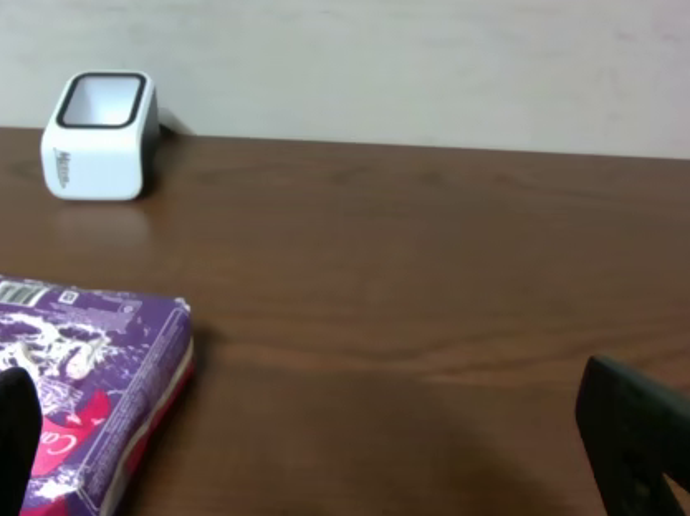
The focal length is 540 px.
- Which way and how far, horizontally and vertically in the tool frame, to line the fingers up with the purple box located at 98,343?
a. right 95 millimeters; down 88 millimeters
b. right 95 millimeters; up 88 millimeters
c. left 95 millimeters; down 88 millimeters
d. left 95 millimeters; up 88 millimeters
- c
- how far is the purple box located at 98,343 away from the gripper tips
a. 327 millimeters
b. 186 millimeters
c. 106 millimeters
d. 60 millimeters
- b
